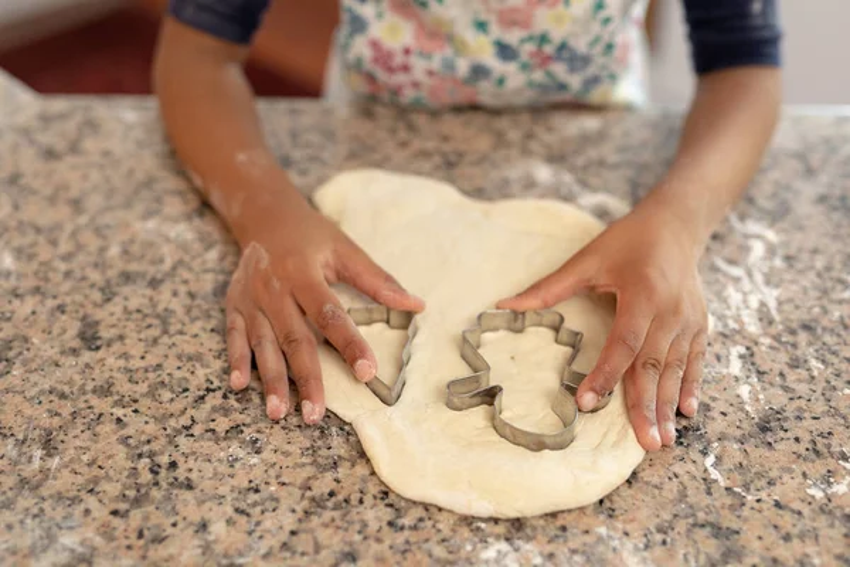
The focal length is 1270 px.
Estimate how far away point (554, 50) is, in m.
0.99
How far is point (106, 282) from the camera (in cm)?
87.0
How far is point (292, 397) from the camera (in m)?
0.78
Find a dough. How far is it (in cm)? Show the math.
Location: (524, 363)
Edges: (405, 176), (536, 513)
Span in pixels = sqrt((536 - 405)**2 + (513 - 176)**2) = 362 px
True span ~ 22.9 cm
Distance from the camera = focal length * true span / span in pixels = 1270 * 22.9 / 362 = 80.3 cm
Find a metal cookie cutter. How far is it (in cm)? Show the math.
Location: (492, 394)
Edges: (475, 326), (573, 438)
Span in pixels = sqrt((573 - 475)**2 + (438 - 326)**2) = 149 px
True span ~ 9.0 cm
Distance from the camera = focal length * true span / span in pixels = 1270 * 9.0 / 149 = 76.7 cm
